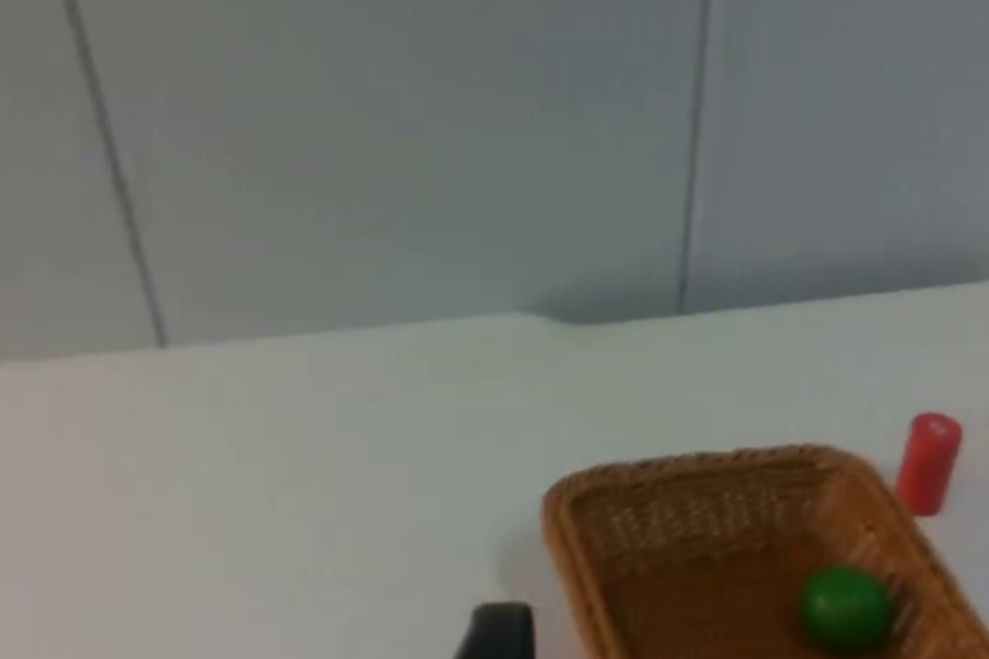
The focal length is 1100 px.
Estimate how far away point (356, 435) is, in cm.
75.3
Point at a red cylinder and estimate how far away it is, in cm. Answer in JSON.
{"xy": [934, 431], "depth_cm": 65.5}
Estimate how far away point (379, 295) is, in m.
0.85
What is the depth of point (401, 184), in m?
0.80
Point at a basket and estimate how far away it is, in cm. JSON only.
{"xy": [686, 555], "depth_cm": 63.3}
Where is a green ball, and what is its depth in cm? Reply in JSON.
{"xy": [846, 606], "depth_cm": 56.0}
